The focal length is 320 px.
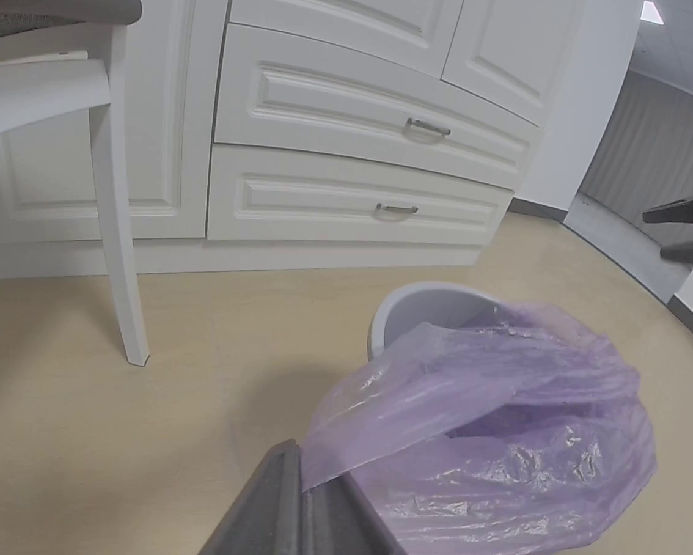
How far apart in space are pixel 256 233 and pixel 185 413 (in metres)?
0.355

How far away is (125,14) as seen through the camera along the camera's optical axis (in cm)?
15.3

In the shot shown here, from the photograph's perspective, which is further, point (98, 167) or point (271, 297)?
point (271, 297)

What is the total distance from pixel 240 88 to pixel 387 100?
26.0 cm

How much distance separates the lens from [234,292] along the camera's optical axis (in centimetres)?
58.2

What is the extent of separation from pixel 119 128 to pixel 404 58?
0.480 meters

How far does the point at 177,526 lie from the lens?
247 millimetres

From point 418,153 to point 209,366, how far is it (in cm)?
55.8

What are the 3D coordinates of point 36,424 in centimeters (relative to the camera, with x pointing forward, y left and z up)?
(25.5, 38.0, -18.7)

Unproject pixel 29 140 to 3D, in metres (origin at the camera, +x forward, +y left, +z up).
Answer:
(0.303, 0.459, 0.212)

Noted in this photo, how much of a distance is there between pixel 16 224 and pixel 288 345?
1.718 ft

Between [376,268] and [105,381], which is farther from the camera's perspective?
[376,268]

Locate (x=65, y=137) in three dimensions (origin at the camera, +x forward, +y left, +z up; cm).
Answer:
(33.2, 40.7, 21.4)

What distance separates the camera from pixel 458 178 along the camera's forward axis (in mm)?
717

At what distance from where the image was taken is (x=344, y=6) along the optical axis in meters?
0.403

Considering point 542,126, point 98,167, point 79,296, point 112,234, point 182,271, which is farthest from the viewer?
point 542,126

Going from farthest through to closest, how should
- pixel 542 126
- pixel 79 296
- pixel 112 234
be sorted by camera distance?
pixel 542 126, pixel 79 296, pixel 112 234

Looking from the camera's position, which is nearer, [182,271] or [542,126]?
[182,271]

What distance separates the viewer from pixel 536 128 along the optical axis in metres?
0.724

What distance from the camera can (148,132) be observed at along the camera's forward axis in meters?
0.393

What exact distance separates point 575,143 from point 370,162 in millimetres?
2009

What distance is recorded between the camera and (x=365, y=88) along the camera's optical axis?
499 millimetres

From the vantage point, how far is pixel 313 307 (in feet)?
2.008
